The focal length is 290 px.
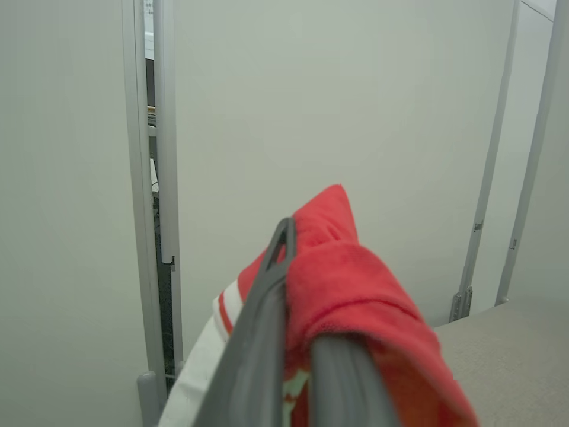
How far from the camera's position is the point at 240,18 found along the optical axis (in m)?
0.508

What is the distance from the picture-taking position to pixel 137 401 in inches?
25.04

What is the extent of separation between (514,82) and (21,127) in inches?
46.01

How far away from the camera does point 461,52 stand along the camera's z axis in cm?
72.1

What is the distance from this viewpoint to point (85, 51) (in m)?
0.451

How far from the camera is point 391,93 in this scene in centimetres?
67.4

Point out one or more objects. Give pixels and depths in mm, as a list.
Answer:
- seat (544,355): 523 mm

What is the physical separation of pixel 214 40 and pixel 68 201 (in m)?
0.370

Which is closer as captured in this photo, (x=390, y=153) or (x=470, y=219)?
(x=390, y=153)

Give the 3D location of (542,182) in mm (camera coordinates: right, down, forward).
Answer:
(753, -91, 787)

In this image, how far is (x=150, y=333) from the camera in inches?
24.08

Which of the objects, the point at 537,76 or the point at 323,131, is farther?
the point at 537,76

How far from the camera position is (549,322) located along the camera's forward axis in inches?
25.16

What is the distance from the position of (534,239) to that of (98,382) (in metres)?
1.187

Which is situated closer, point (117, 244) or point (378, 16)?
point (117, 244)

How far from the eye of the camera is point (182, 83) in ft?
1.671

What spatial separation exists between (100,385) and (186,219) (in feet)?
1.257

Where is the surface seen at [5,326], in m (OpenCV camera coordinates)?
(-0.475, 0.192, 0.492)
